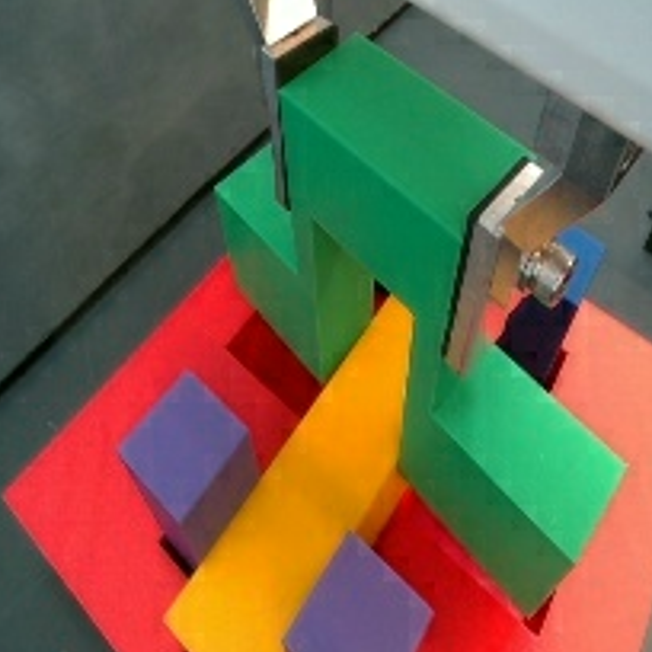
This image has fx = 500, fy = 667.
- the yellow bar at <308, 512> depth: 17.6 cm
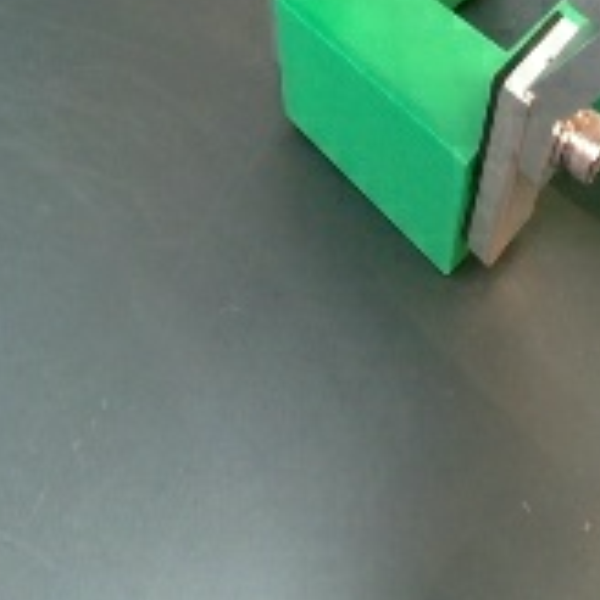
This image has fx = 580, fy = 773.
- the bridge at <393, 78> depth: 13.3 cm
